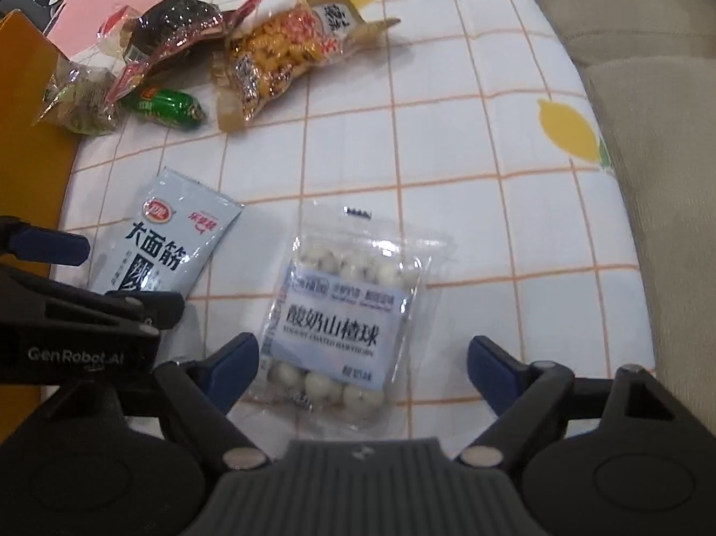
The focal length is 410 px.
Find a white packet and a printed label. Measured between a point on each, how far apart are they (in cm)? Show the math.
White packet: pixel (168, 244), depth ≈ 19.6 cm
Printed label: pixel (332, 326), depth ≈ 15.4 cm
Offset in the image plane ≈ 9.7 cm
Depth offset = 19.6 - 15.4 = 4.2 cm
Straight-line distance = √(offset in the image plane² + depth offset²) = √(9.7² + 4.2²) = 10.6 cm
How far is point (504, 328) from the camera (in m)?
0.158
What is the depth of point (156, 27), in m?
0.241
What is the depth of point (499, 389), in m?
0.102
